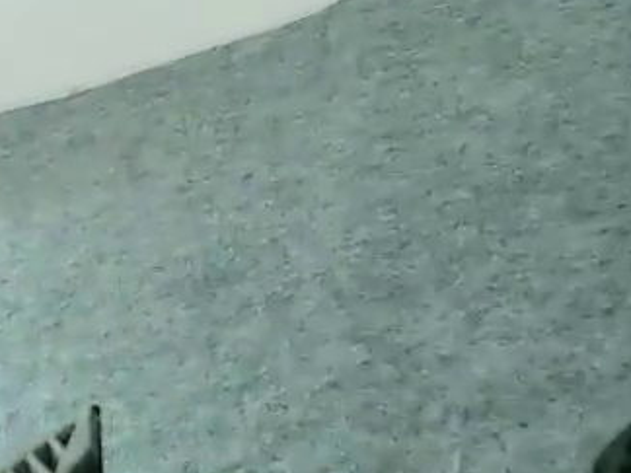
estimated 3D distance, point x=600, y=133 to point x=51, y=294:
24 cm.
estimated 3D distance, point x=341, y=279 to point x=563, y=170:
9 cm.
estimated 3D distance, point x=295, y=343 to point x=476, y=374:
7 cm.
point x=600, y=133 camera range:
36 cm.
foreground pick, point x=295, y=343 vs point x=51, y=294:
Point x=295, y=343.
